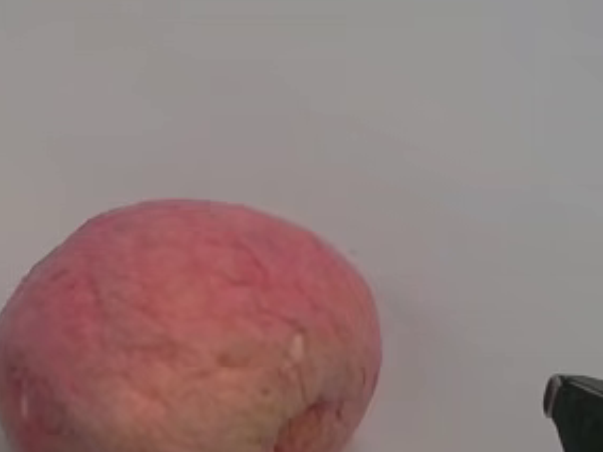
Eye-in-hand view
* **the surface at 179,245 observed depth:** 12.6 cm
* **the surface at 139,344 observed depth:** 11.6 cm
* **the surface at 60,448 observed depth:** 11.5 cm
* **the surface at 30,393 observed depth:** 11.7 cm
* **the surface at 132,300 observed depth:** 11.9 cm
* **the surface at 192,196 observed depth:** 20.4 cm
* **the surface at 141,438 depth (from camera):** 11.3 cm
